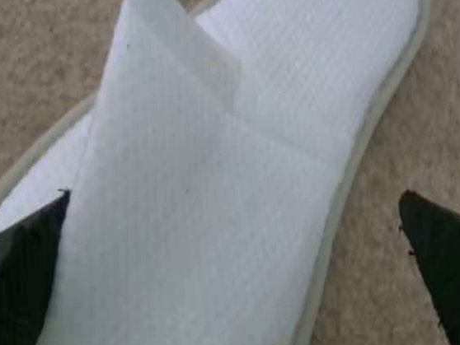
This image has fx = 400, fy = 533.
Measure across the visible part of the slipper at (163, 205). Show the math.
Real size ≈ 12.3 cm
Edges: (24, 155), (327, 265)
Size in the image = √((327 − 24)² + (265 − 155)²) = 322 px
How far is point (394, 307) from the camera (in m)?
0.161
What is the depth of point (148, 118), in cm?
12.5
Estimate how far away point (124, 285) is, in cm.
11.8
